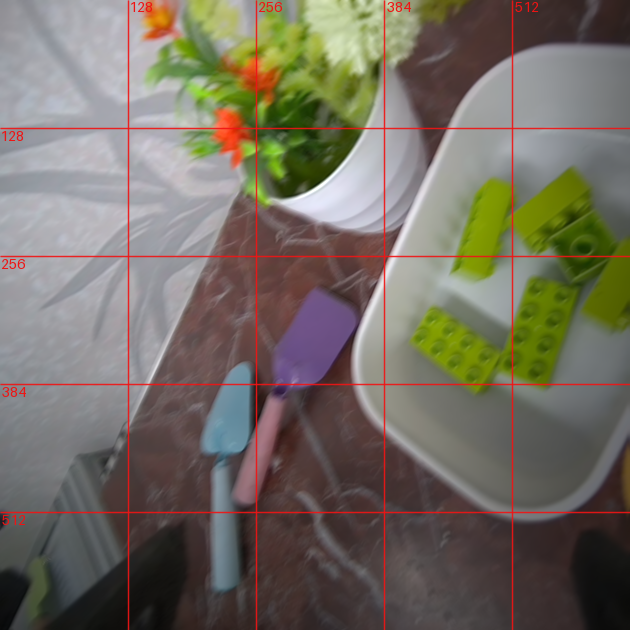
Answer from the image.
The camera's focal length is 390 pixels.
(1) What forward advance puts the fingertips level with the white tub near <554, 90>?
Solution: About 22.9 cm
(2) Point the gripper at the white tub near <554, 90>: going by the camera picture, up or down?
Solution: Up
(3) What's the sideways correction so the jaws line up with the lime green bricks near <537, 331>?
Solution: Right 10.9 cm
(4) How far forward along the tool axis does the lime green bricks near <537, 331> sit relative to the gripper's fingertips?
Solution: About 16.3 cm
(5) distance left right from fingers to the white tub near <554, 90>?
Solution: Right 12.2 cm
